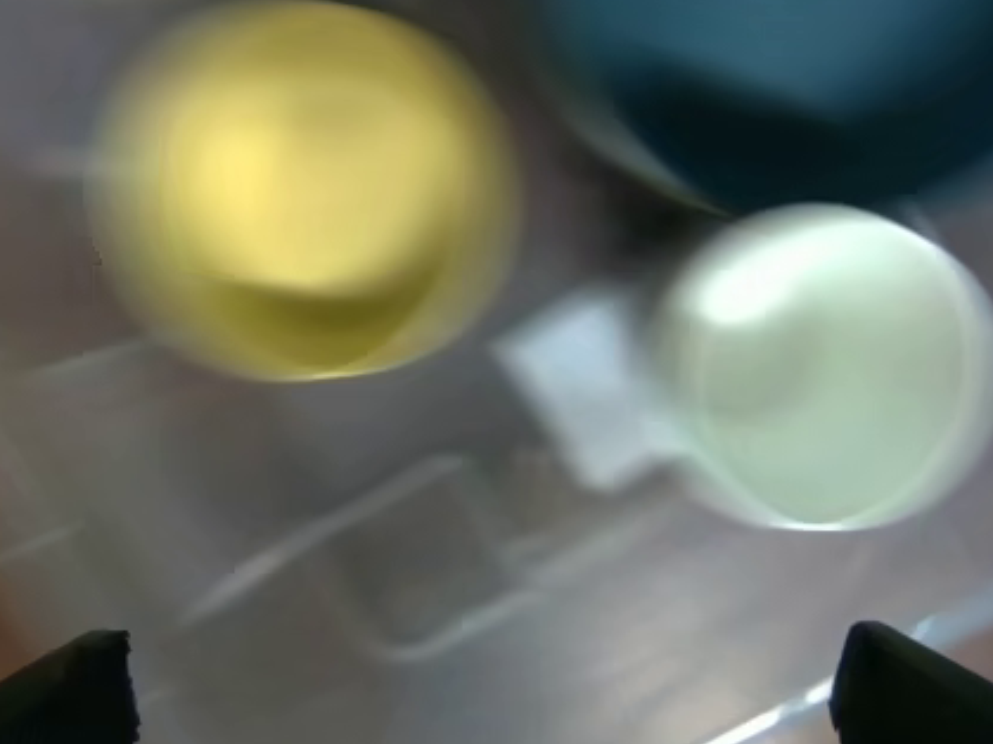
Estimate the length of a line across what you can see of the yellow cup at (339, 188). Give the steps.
Real size ≈ 17.8 cm
Edge pixels: (100, 188), (515, 188)
Apparent size = 515 − 100 = 415 px
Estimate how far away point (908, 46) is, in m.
0.264
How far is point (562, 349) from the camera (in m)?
0.322
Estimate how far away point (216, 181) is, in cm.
26.6
